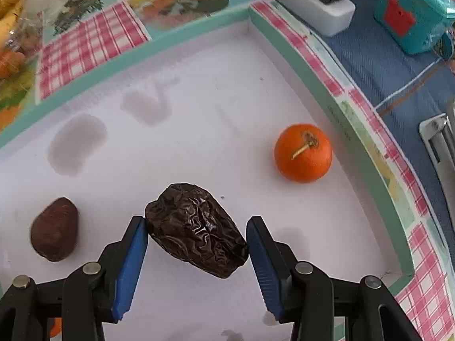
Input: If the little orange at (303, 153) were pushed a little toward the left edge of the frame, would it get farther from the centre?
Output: no
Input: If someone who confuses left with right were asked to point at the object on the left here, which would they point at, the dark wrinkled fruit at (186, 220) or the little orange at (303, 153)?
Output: the little orange
